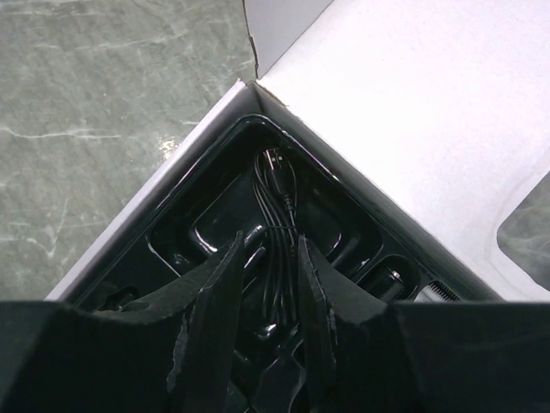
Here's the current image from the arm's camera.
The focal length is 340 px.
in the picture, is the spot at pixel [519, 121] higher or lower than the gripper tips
In the picture, the spot at pixel [519, 121] appears higher than the gripper tips.
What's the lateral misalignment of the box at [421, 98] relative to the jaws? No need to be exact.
Estimate: 8 cm right.
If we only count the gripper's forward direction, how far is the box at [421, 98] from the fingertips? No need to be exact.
Roughly 7 cm.
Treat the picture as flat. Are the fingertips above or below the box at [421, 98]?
The fingertips appear below the box at [421, 98] in the picture.
